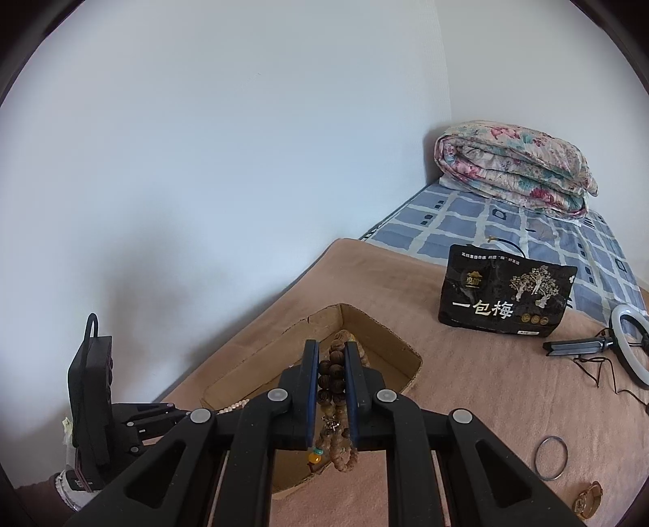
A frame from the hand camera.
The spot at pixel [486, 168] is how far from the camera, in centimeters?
76.8 centimeters.
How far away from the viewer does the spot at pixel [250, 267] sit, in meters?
0.449 meters.
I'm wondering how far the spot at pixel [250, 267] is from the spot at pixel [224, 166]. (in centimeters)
19.0 centimeters.
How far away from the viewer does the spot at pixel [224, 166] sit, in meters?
0.338 meters.
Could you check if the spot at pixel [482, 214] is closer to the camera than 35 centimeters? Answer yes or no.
No.
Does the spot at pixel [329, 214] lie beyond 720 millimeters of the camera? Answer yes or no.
No.
